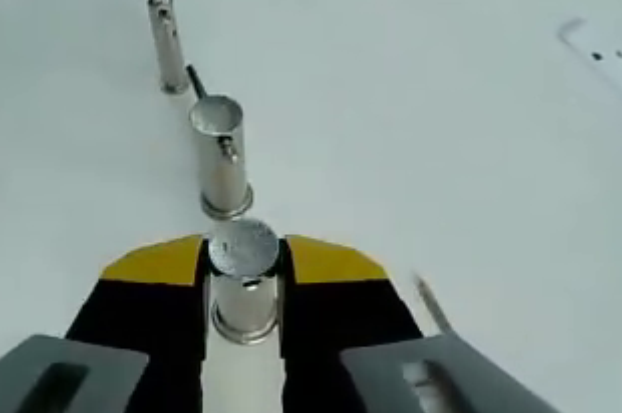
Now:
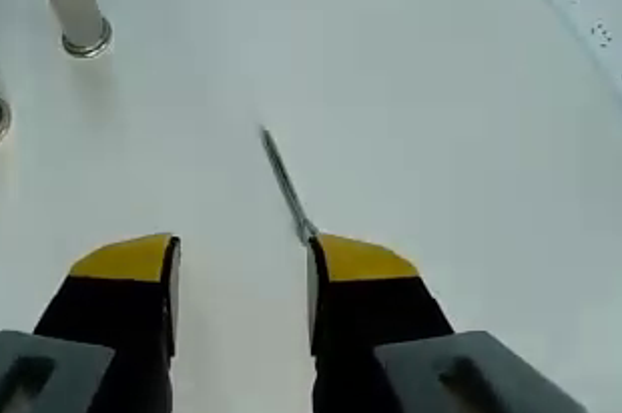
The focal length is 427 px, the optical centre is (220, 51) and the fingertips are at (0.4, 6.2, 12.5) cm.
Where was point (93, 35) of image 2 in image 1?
[238, 198]
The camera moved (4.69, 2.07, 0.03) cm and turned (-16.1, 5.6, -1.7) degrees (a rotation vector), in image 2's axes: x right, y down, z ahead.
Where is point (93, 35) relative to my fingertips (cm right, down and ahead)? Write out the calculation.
In image 1: (238, 198)
Lens distortion: small
Corrected for the turn = (238, 198) rotated by (16.1, -5.6, 1.7) degrees = (194, 72)
Disparity in x = 194 − 93 = 101 px
Pixels from centre = 194 − 220 = -26 px
Depth = (focal length × move right − pixels from centre × move ahead) / disparity = (427 × 4.69 − (-26) × 0.03) / 101 = (2002.63 − (-0.78)) / 101 = 2003.41 / 101 = 19.8 cm
Right of the camera ≈ -6.1 cm
Down from the camera ≈ -0.8 cm
Offset = (right, down, depth) − fingertips = (-6.1, -0.8, 19.8) − (0.4, 6.2, 12.5) = (-6.5, -7.0, 7.3) cm
Between the fingers? no
